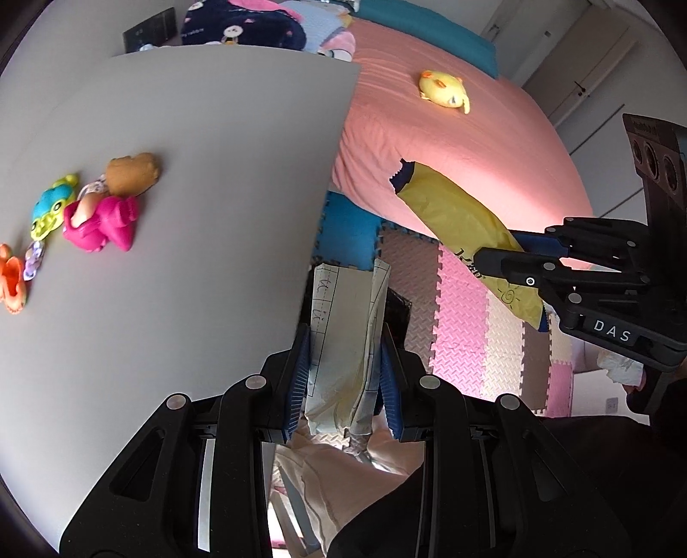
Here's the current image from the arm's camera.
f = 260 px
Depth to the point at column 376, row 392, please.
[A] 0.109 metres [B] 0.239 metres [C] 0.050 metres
A
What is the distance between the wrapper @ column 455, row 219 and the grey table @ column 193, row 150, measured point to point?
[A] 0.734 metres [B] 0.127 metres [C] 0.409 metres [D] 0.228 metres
D
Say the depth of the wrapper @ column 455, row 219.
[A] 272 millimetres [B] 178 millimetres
B
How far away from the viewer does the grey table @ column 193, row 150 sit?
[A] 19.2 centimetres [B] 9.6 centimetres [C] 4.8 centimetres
A
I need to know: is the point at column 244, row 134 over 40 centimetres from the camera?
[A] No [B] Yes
A
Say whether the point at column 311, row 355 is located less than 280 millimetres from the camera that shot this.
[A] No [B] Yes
B
